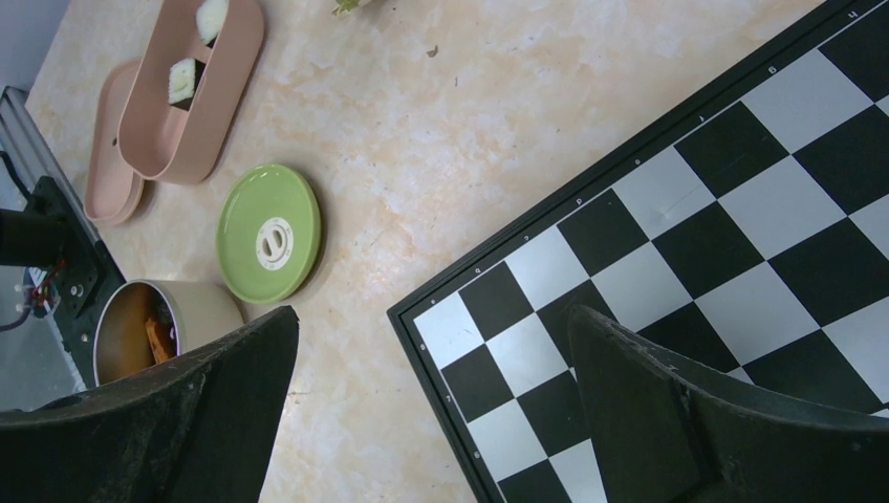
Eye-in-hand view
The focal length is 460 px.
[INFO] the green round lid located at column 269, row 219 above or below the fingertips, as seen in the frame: above
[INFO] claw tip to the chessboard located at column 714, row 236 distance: 15.4 cm
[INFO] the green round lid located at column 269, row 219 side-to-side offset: 14.0 cm to the left
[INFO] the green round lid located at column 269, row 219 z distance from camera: 37.4 cm
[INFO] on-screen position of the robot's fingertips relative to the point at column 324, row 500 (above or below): above
